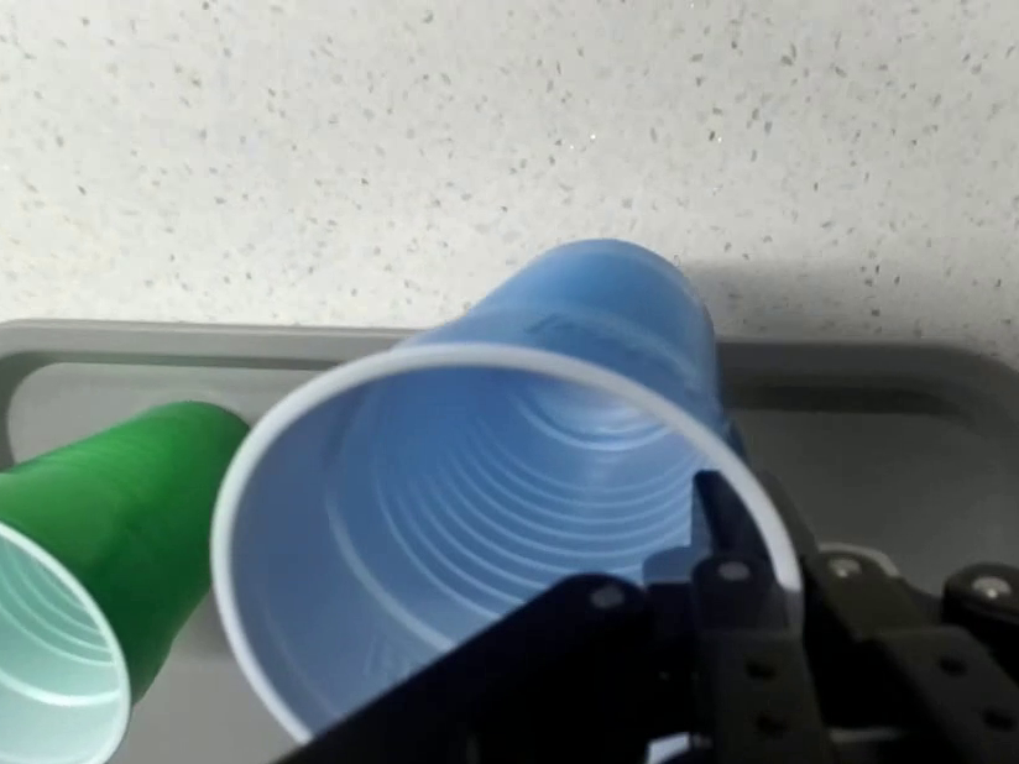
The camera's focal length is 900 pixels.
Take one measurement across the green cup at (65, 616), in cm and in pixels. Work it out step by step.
Actual size: about 8.4 cm
Edges: (13, 468), (113, 751)
Size in pixels = sqrt((113 - 13)^2 + (751 - 468)^2) = 300 px
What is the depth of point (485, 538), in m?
0.20
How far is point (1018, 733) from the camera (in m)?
0.09
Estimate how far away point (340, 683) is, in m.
0.17
